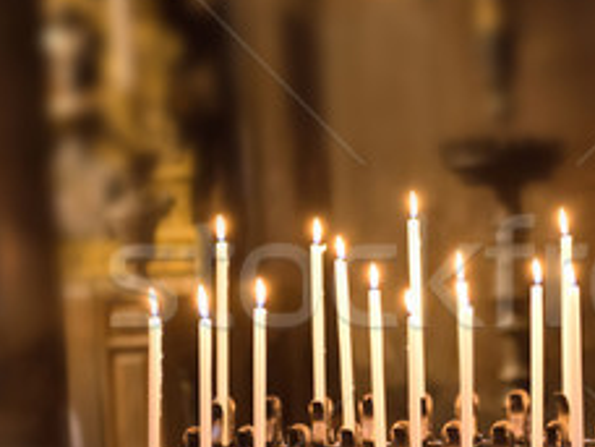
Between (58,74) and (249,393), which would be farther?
(58,74)

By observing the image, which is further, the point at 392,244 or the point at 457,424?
the point at 392,244

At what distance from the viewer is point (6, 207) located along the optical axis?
4.90 m

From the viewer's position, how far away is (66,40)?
16.9 feet

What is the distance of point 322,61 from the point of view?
16.5ft

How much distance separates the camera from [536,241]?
14.5 ft

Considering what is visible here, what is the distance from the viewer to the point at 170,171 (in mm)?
4855

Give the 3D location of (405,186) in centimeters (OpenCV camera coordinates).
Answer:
(27, -9, 476)

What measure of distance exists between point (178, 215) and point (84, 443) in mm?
592

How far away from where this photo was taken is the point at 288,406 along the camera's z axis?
4.08 m

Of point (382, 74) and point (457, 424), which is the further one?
point (382, 74)

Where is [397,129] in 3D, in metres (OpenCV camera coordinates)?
(0.26, -0.24, 4.92)

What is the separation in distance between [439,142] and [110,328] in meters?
0.97

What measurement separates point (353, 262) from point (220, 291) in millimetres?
1410

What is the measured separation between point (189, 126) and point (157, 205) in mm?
296

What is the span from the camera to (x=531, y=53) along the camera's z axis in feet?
16.1

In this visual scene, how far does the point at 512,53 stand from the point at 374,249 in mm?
714

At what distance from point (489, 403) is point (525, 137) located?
677 millimetres

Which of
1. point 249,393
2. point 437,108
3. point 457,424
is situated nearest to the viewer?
point 457,424

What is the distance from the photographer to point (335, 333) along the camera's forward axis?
4.34 metres

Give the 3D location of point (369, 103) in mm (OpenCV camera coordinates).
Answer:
(188, -314, 4963)

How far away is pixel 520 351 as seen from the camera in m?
4.38

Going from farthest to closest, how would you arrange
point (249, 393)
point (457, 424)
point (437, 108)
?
point (437, 108), point (249, 393), point (457, 424)
